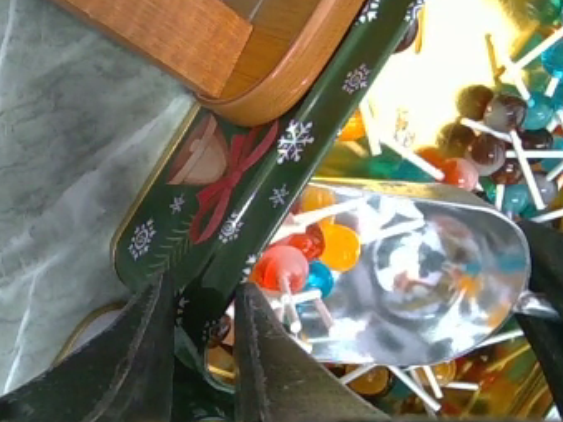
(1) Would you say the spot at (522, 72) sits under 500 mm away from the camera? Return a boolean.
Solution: True
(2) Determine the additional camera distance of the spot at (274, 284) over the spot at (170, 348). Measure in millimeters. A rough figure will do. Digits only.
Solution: 65
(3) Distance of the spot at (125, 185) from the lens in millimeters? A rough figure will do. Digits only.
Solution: 178
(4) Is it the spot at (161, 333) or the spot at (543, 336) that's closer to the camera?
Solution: spot at (161, 333)
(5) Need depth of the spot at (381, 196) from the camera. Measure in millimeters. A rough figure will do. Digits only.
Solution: 193
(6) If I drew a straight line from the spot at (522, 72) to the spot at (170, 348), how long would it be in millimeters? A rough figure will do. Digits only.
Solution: 179
